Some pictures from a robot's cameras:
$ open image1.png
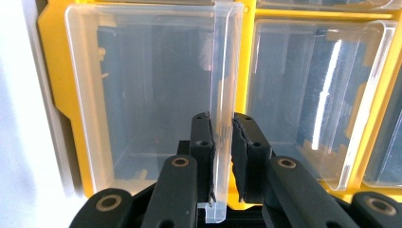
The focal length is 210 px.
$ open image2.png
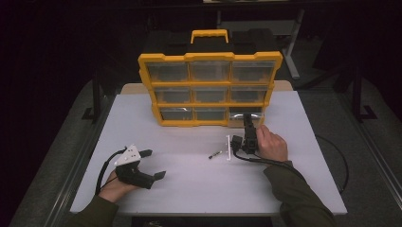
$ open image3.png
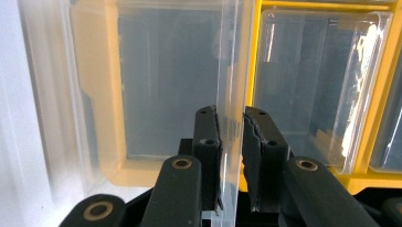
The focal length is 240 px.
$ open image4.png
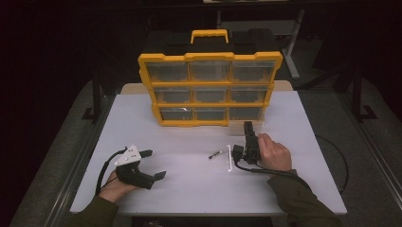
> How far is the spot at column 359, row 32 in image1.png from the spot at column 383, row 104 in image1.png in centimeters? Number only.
4.9
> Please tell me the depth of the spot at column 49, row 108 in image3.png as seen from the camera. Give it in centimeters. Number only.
13.3
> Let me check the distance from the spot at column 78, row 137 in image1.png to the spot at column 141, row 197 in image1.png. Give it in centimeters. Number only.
7.0
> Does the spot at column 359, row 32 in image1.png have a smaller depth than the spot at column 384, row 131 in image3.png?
yes
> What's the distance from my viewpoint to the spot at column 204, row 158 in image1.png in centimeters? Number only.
7.5
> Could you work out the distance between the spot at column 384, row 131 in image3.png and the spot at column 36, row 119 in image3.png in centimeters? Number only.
22.3
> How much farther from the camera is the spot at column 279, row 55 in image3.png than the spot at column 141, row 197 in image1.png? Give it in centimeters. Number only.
10.5
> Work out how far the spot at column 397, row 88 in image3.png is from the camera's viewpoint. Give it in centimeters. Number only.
16.1
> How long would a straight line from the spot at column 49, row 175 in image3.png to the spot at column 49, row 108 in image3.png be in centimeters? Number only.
3.8
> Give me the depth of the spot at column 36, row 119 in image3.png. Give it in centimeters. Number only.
12.5
